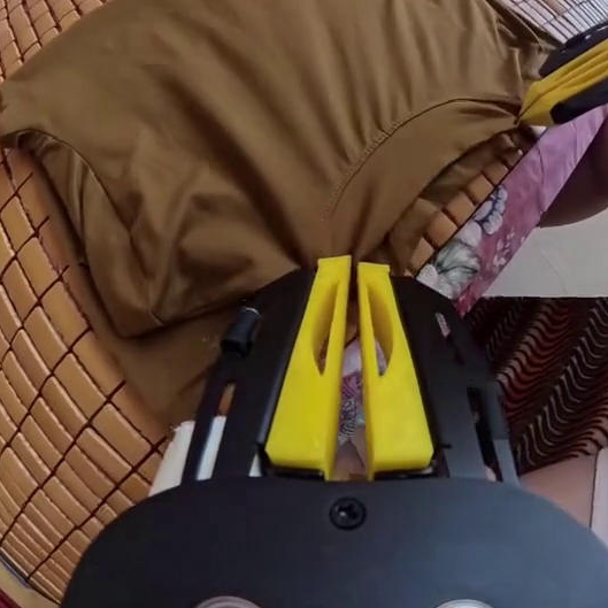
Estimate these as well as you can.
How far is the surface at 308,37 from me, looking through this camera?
0.174 m

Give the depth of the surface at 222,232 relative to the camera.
0.174 m

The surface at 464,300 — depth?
0.208 m

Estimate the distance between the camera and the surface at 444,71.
0.178 m

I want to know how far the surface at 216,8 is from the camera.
0.172 m

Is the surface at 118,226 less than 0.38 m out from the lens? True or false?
true

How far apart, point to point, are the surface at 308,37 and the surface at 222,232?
0.148 m

